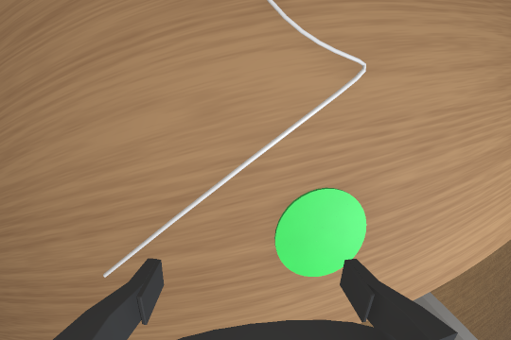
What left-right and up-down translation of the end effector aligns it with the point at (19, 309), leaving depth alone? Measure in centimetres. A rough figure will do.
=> 33 left / 17 down
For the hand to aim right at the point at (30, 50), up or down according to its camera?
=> up
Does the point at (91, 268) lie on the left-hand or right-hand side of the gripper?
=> left
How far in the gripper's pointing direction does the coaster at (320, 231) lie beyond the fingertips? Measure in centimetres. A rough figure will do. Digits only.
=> 11
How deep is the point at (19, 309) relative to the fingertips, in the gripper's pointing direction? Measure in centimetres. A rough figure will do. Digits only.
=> 10
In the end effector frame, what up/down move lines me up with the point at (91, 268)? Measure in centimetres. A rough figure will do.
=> 7 down
